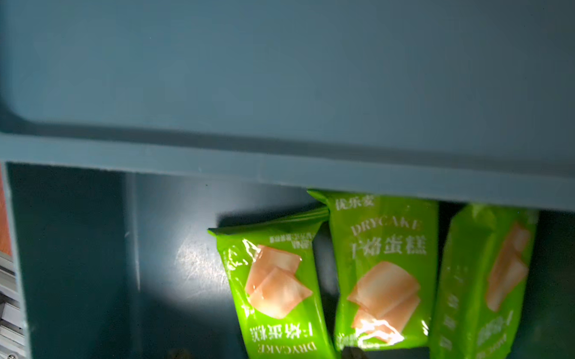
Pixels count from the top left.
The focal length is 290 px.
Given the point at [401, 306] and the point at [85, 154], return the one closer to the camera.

the point at [85, 154]

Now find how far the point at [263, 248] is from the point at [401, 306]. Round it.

approximately 0.06 m

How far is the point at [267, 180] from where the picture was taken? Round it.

approximately 0.07 m

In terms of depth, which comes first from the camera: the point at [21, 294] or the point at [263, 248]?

the point at [21, 294]

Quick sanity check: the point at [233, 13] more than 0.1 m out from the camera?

no

